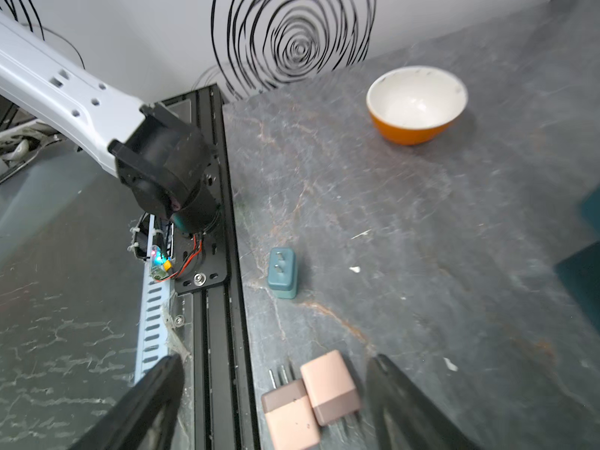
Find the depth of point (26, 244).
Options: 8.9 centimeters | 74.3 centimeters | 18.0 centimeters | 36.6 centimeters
36.6 centimeters
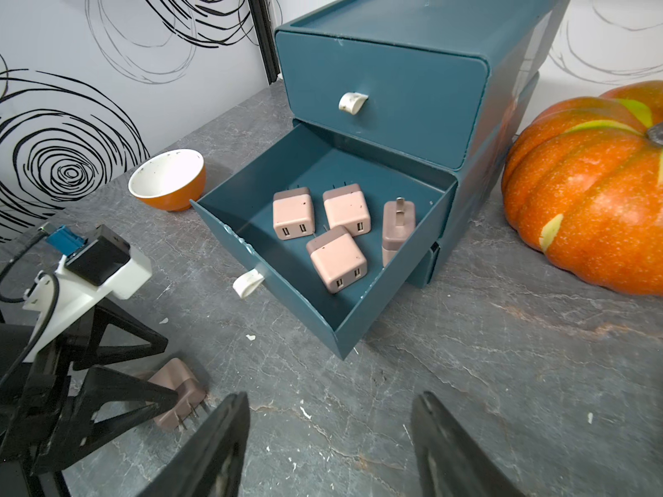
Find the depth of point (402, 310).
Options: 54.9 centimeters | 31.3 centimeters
31.3 centimeters
